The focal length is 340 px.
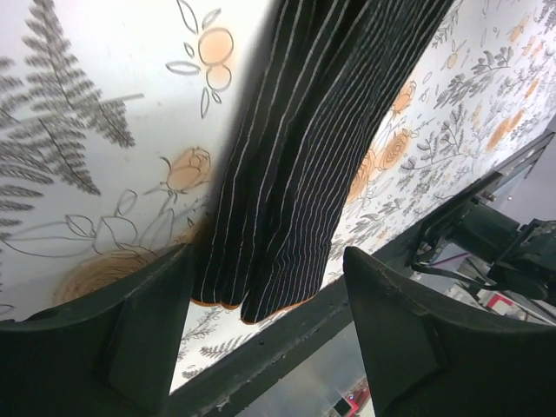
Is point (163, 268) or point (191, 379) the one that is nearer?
point (163, 268)

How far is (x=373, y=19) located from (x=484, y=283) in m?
0.387

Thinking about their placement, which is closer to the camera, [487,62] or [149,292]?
[149,292]

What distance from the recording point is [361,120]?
159 mm

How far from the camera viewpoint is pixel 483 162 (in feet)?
1.289

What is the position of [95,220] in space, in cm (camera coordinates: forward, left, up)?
(11.4, 5.9, -0.3)

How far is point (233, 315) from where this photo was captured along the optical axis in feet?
0.689

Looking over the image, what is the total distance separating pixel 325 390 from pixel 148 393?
1.637ft

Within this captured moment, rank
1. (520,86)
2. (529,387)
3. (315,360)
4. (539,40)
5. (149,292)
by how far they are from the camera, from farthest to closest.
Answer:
1. (315,360)
2. (520,86)
3. (539,40)
4. (149,292)
5. (529,387)

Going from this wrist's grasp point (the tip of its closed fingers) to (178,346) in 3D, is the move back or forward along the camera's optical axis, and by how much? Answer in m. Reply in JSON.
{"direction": "back", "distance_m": 0.022}

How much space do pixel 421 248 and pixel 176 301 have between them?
1.133 ft

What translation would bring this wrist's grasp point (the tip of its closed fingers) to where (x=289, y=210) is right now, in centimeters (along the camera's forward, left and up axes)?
(0.3, -1.0, 1.8)

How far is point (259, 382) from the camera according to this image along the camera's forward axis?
30.6 cm

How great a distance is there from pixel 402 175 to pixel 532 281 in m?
0.216

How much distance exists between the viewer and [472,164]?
0.368 m

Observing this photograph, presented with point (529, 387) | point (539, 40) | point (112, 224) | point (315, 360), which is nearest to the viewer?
point (529, 387)

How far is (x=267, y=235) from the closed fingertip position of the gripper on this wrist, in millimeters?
10

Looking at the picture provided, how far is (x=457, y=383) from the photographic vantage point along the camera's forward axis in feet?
0.201

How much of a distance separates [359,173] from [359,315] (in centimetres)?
11.0

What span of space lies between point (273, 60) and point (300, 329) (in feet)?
0.792

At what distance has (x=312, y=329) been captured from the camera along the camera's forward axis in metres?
0.321

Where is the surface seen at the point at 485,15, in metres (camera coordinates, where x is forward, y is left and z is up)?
(0.207, -0.132, 0.121)

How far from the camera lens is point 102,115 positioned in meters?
0.097

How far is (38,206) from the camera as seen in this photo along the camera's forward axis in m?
0.099

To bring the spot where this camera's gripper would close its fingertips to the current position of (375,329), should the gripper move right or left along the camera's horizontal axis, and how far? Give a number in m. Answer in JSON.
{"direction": "right", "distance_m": 0.034}

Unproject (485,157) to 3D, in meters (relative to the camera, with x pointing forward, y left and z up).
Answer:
(0.386, -0.245, 0.062)

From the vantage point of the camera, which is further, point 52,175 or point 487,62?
point 487,62
